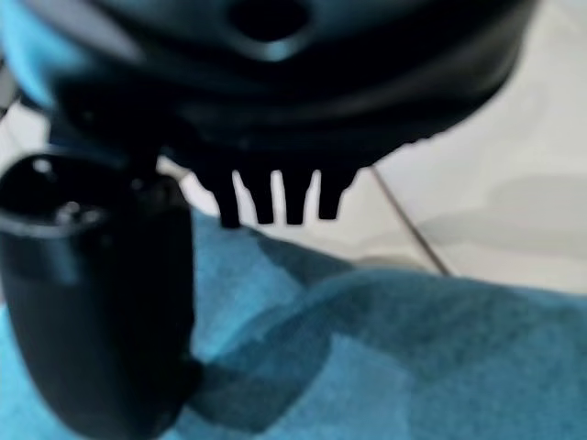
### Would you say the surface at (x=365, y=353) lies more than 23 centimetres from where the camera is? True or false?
False

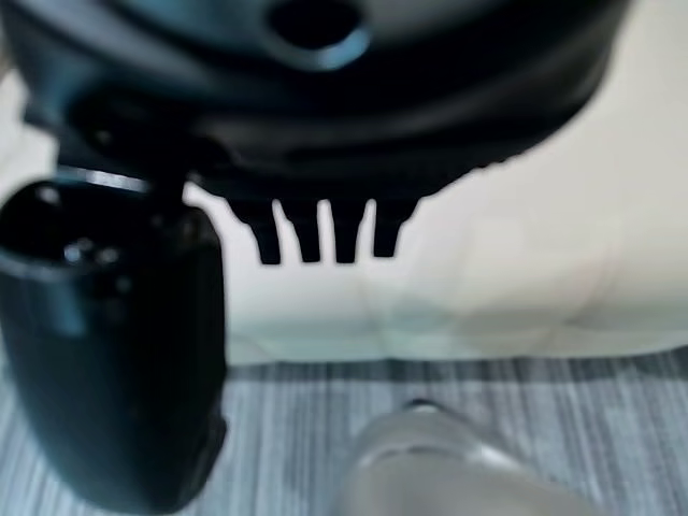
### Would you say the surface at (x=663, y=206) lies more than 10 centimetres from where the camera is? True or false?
True

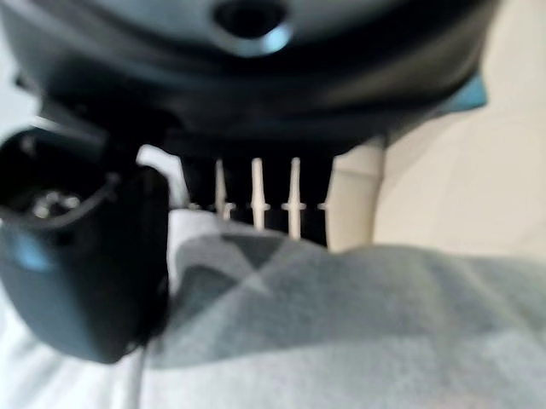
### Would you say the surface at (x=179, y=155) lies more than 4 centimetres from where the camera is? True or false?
True

